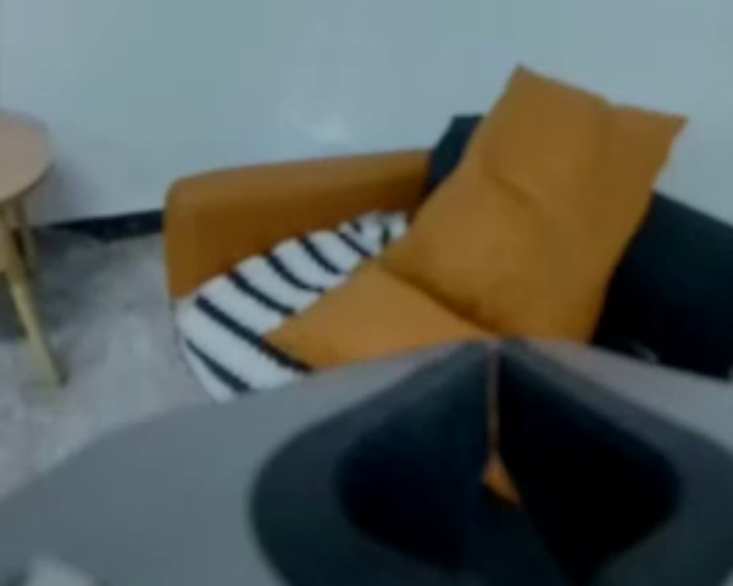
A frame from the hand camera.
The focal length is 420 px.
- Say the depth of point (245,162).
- Around 136.2 cm.
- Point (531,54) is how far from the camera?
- That's 75.3 cm.
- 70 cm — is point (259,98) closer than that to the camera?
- Nope.
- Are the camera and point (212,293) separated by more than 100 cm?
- Nope.
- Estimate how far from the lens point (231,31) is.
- The depth is 106.0 cm.
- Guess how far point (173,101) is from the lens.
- Close to 110.9 cm.
